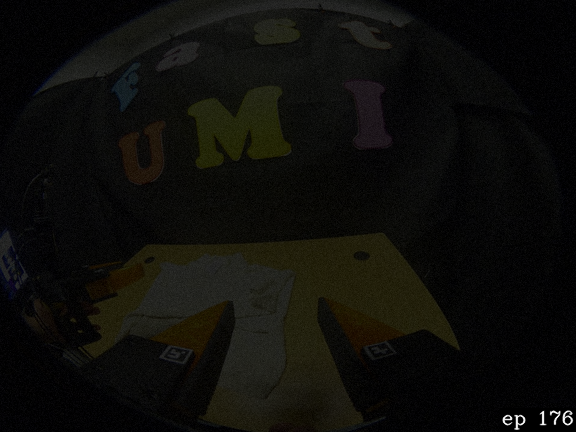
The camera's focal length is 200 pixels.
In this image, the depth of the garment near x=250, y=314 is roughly 39 centimetres.
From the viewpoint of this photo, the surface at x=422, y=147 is 58 centimetres away.
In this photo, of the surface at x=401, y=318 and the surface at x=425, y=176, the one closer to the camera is the surface at x=401, y=318.
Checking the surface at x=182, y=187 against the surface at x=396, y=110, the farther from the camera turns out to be the surface at x=182, y=187.
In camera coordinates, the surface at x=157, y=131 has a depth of 61 centimetres.
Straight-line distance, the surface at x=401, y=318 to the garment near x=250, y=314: 36 centimetres.
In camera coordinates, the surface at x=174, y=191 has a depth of 71 centimetres.
